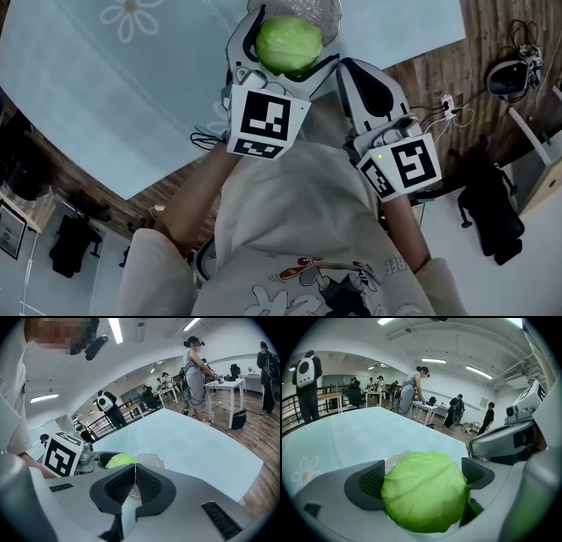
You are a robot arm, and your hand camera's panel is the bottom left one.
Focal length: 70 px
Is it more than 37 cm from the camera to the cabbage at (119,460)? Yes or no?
No
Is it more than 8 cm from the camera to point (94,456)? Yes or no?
Yes
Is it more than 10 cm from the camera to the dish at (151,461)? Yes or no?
Yes
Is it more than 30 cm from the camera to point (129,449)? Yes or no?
Yes
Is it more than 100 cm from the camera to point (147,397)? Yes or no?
Yes
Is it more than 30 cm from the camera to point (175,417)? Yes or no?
Yes
